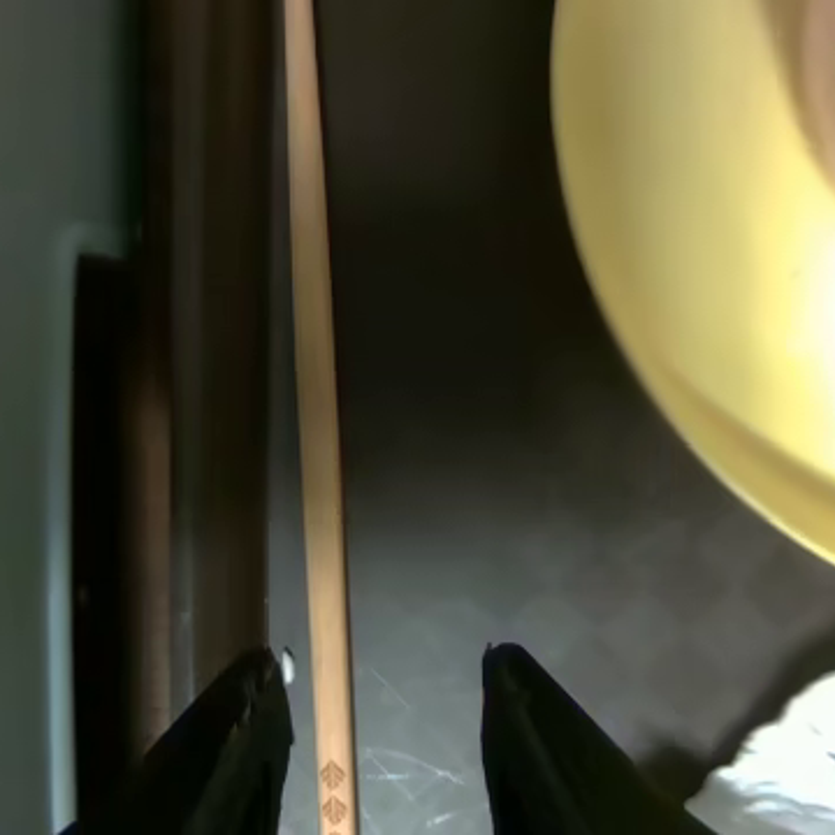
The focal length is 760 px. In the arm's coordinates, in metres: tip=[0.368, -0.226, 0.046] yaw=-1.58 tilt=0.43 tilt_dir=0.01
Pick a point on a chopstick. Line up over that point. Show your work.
Chopstick: pixel (314, 349)
Spot straight below the gripper: (372, 585)
Gap right in the image: about -0.011 m
Gap up in the image: about 0.046 m
Image right, in the arm's axes = (cos(yaw), sin(yaw)) = (cos(-1.58), sin(-1.58)) = (-0.009, -1.000)
Image up, in the arm's axes = (-sin(yaw), cos(yaw)) = (1.000, -0.009)
Move = gap right * image right + gap up * image up = -0.011 * (-0.009, -1.000) + 0.046 * (1.000, -0.009) = (0.046, 0.011) m
New position = tip + move = (0.368, -0.226) + (0.046, 0.011) = (0.414, -0.215) m
Distance to move = sqrt(0.046^2 + 0.011^2) = 0.047 m
Lined up to begin with (within 0.02 m)? 0.047 >= 0.02, so no
